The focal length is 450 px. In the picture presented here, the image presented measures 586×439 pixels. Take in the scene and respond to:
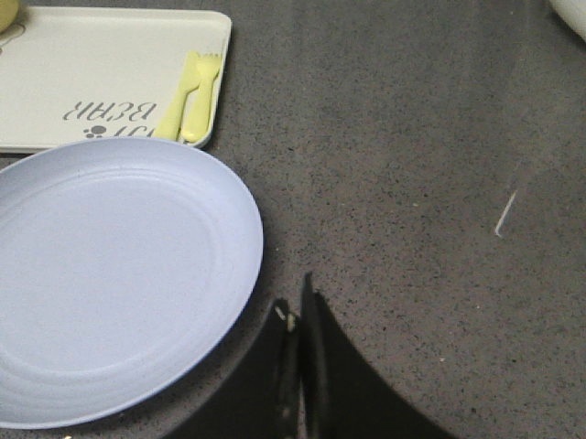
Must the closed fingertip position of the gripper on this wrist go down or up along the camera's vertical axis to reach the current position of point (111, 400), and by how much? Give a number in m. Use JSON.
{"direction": "down", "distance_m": 0.073}

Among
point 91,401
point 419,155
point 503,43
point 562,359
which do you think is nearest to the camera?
point 91,401

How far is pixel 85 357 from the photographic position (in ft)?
0.92

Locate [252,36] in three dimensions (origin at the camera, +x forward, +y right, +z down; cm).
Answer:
(54.8, -4.6, -20.9)

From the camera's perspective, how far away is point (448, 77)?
497 millimetres

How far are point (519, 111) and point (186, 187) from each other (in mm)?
338

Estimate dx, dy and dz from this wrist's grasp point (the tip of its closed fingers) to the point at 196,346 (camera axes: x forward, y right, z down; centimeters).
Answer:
(15.7, -6.0, 5.1)

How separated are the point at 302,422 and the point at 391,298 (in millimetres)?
103

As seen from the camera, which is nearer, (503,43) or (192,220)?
(192,220)

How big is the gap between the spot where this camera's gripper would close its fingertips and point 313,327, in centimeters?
2.3

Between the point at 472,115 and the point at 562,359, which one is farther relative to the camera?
the point at 472,115

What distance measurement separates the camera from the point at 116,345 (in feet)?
0.93

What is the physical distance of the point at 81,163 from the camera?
1.200 feet

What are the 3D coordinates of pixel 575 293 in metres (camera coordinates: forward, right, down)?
(0.318, 0.199, 0.059)

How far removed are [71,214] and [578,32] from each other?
57.8 cm

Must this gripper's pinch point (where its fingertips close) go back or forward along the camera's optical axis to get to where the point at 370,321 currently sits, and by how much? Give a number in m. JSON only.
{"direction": "forward", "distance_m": 0.183}

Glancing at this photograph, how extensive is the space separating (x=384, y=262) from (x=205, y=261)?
13.0cm

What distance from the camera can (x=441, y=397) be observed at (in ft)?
0.88

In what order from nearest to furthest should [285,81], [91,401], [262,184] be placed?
1. [91,401]
2. [262,184]
3. [285,81]

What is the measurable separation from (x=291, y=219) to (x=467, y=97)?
0.25 m

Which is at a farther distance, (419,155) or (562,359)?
(419,155)

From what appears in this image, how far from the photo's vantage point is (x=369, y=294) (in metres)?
0.31

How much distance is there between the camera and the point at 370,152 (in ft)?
1.35

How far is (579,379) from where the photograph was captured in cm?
27.7

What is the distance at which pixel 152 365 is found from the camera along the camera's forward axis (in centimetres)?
27.1

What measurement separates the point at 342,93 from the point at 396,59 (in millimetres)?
95

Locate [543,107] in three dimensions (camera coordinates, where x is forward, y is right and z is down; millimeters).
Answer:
(463, 258, -103)
